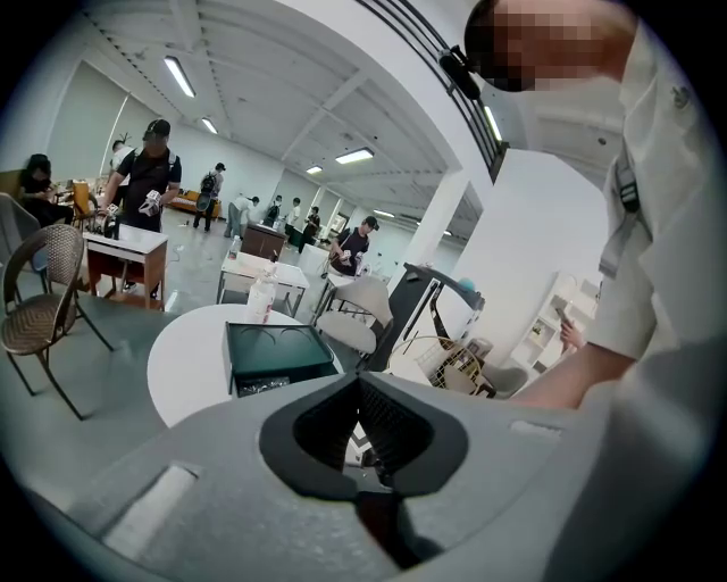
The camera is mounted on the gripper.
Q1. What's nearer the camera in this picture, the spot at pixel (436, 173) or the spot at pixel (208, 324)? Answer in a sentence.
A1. Comparing how far the spot at pixel (436, 173) and the spot at pixel (208, 324) are from the camera, the nearer is the spot at pixel (208, 324).

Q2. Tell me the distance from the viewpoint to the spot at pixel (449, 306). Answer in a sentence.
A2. From the lens, the spot at pixel (449, 306) is about 1.25 m away.

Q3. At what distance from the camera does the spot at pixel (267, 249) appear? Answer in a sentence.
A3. The spot at pixel (267, 249) is at a depth of 3.09 m.

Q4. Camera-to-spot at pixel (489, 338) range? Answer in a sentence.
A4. The distance between the lens and the spot at pixel (489, 338) is 1.73 m.

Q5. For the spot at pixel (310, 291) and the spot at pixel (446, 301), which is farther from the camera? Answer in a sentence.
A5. As for the spot at pixel (310, 291) and the spot at pixel (446, 301), the farther away is the spot at pixel (310, 291).

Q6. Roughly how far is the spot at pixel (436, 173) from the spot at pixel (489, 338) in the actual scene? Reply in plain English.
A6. Straight-line distance, the spot at pixel (436, 173) to the spot at pixel (489, 338): 2.74 m.

